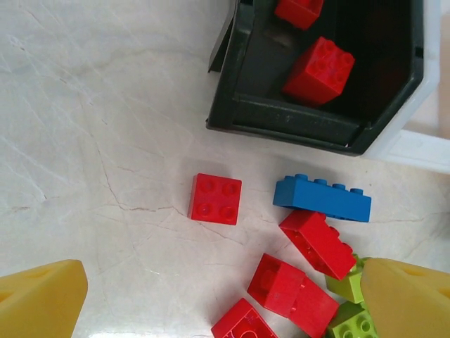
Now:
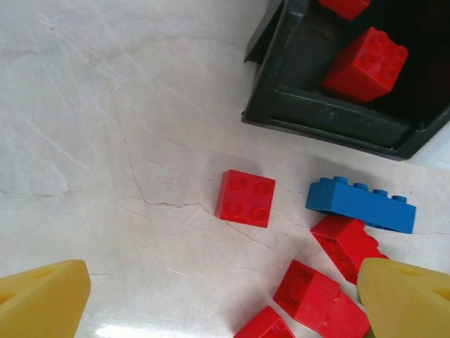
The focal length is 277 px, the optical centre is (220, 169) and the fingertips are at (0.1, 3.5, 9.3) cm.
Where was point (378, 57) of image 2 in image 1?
[328, 64]
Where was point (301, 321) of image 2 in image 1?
[270, 309]
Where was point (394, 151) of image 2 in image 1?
[348, 148]
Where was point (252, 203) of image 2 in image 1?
[221, 203]
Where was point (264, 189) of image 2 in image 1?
[231, 190]
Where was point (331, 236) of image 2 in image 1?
[296, 229]
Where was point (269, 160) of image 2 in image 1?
[237, 162]
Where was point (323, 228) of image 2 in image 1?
[290, 222]
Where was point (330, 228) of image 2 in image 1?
[296, 222]
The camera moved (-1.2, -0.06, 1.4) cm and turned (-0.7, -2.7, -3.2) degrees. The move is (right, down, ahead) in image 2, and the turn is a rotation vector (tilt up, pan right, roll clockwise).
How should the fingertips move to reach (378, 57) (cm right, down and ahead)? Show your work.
Match in image 1: (328, 64)
Lens distortion: small
Corrected for the turn = (328, 64) rotated by (0.7, 2.7, 3.2) degrees = (350, 65)
Disparity in x = 350 − 378 = -28 px
Pixels from centre = 350 − 220 = 130 px
Depth = (focal length × move right − pixels from centre × move ahead) ÷ disparity = (277 × (-1.2) − 130 × 1.4) ÷ (-28) = (-332.4 − 182) ÷ (-28) = -514.4 ÷ (-28) = 18.4 cm
Right of the camera ≈ 10.6 cm
Down from the camera ≈ -7.6 cm
Offset = (right, down, depth) − fingertips = (10.6, -7.6, 18.4) − (0.1, 3.5, 9.3) = (10.5, -11.1, 9.1) cm
Between the fingers? no
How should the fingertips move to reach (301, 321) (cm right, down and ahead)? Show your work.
Match in image 1: (270, 309)
Lens distortion: small
Corrected for the turn = (270, 309) rotated by (0.7, 2.7, 3.2) degrees = (275, 309)
Disparity in x = 275 − 301 = -26 px
Pixels from centre = 275 − 220 = 55 px
Depth = (focal length × move right − pixels from centre × move ahead) ÷ disparity = (277 × (-1.2) − 55 × 1.4) ÷ (-26) = (-332.4 − 77) ÷ (-26) = -409.4 ÷ (-26) = 15.7 cm
Right of the camera = (x − centre x) × depth ÷ focal length = (301 − 220) × 15.7 ÷ 277 = 4.6 cm
Down from the camera = (y − centre y) × depth ÷ focal length = (321 − 169) × 15.7 ÷ 277 = 8.6 cm
Offset = (right, down, depth) − fingertips = (4.6, 8.6, 15.7) − (0.1, 3.5, 9.3) = (4.5, 5.1, 6.4) cm
Between the fingers? no
